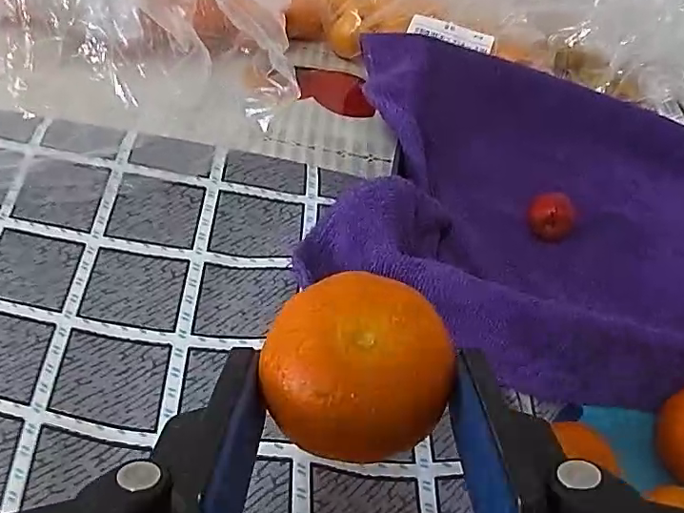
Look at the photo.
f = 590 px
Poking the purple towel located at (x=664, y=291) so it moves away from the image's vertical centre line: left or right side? left
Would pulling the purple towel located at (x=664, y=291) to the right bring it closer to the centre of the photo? no
